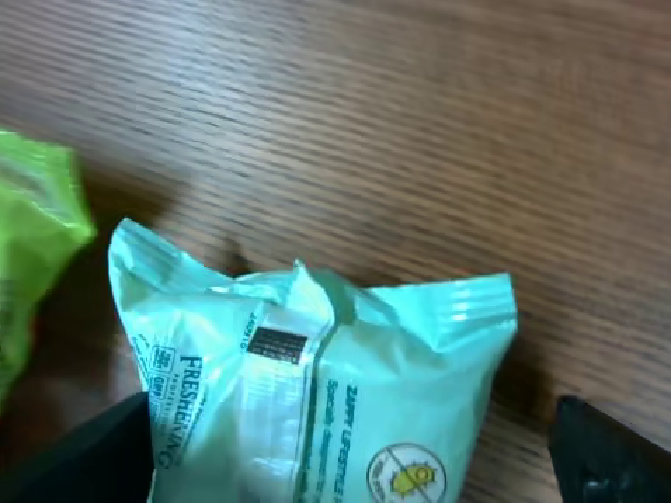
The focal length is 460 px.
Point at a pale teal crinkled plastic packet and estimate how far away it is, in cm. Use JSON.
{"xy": [315, 377], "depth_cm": 7.3}
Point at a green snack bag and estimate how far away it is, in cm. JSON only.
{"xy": [3, 226], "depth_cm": 10.2}
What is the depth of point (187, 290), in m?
0.089
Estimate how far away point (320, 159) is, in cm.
10.5
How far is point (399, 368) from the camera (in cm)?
7.3
